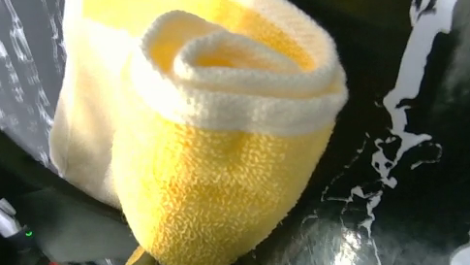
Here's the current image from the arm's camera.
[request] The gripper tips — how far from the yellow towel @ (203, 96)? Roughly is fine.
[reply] approximately 0.08 metres
